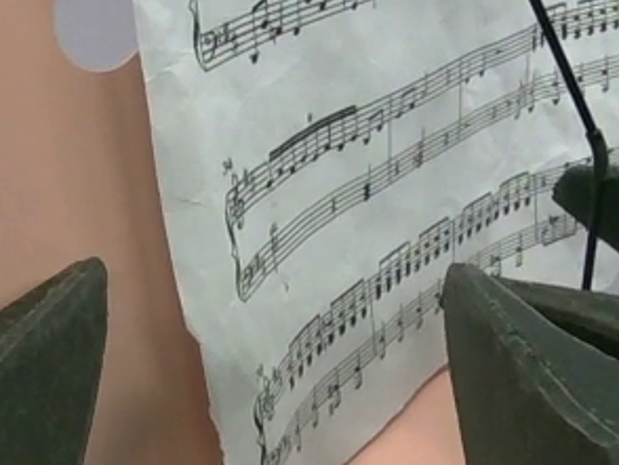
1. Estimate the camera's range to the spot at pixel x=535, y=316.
115 millimetres.
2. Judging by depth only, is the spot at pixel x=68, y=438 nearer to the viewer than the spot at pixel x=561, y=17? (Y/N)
Y.
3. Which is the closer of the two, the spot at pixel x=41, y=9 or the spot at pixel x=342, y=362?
The spot at pixel x=41, y=9.
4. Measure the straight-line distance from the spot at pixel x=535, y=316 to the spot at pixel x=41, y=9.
90 millimetres.
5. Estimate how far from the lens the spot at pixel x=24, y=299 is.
123 millimetres.
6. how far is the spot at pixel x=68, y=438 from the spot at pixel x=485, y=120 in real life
166 millimetres.
